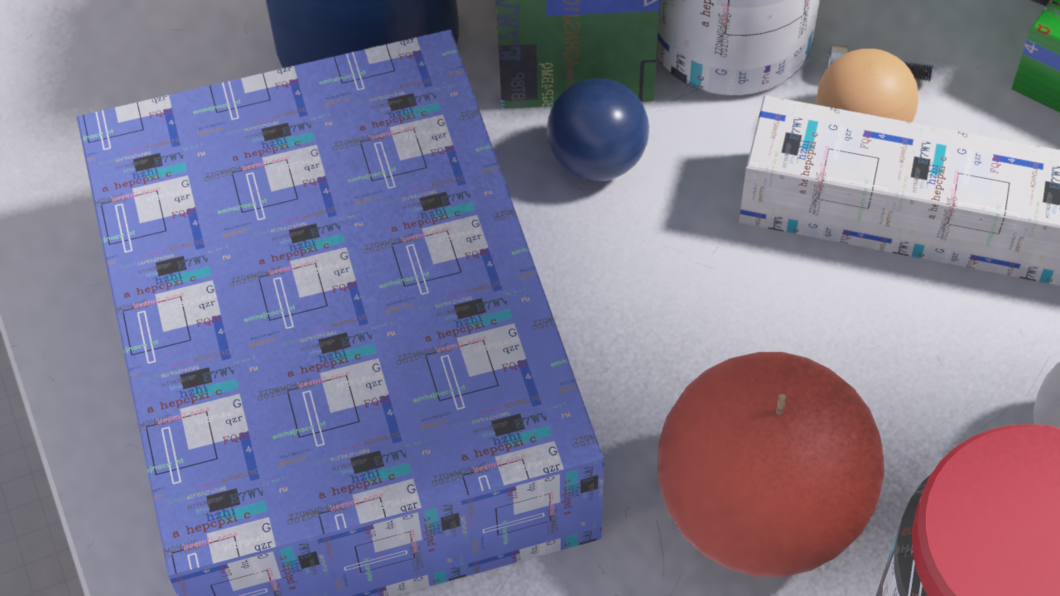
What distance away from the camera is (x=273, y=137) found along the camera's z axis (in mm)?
717

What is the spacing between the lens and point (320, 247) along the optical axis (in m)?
0.688

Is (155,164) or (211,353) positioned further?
(155,164)

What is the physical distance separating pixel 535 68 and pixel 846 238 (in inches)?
5.94

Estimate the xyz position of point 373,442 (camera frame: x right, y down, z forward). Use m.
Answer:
(-0.055, 0.051, 0.641)

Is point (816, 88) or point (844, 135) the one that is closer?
point (844, 135)

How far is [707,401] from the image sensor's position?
64.5cm

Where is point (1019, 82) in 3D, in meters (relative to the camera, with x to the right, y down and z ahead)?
(0.214, -0.094, 0.800)

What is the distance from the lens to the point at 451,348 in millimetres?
662

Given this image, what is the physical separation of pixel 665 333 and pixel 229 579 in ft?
0.690

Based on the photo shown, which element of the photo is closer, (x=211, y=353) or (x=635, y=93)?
(x=211, y=353)

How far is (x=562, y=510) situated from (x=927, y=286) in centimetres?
19.4

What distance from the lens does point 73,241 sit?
772mm

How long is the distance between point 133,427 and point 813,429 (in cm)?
27.0

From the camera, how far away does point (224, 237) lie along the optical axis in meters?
0.691

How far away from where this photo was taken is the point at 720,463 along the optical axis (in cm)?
63.2

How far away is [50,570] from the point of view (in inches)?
62.24

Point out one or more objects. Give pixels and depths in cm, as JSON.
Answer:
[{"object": "box", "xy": [337, 332], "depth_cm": 66.7}]
